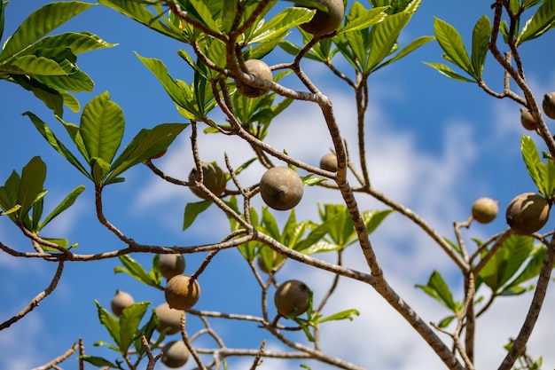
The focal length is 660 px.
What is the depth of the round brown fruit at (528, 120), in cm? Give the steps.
Endpoints: (521, 108), (533, 130)
Real size ≈ 11.2 cm
Size in pixels = √((533 - 521)² + (130 - 108)²) = 25 px
Distance from the camera = focal length × real size / size in pixels = 660 × 11.2 / 25 = 295.7 cm
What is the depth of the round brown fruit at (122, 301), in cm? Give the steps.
Endpoints: (111, 311), (130, 294)
Real size ≈ 12.8 cm
Size in pixels = √((130 - 111)² + (311 - 294)²) = 25 px
Distance from the camera = focal length × real size / size in pixels = 660 × 12.8 / 25 = 337.9 cm
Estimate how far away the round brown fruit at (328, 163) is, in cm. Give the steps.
Endpoints: (330, 152), (330, 172)
Real size ≈ 9.9 cm
Size in pixels = 172 - 152 = 20 px
Distance from the camera = focal length × real size / size in pixels = 660 × 9.9 / 20 = 326.7 cm
